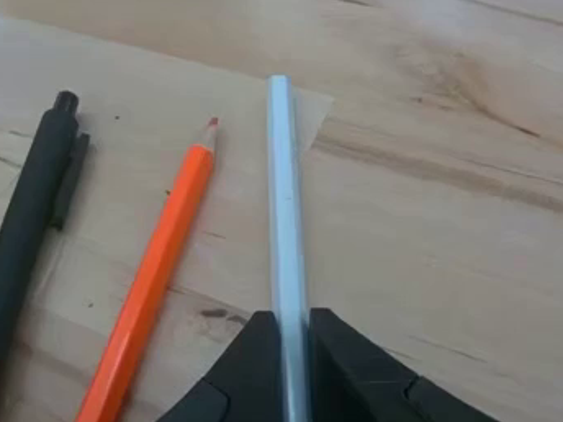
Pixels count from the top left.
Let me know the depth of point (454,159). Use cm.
Approx. 14.1cm
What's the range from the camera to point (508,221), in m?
Approx. 0.130m
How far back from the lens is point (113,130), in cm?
Approx. 15.0cm
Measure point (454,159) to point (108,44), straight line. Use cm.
Approx. 11.3cm
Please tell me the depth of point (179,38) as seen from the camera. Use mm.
Approx. 172mm
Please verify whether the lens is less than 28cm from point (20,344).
Yep
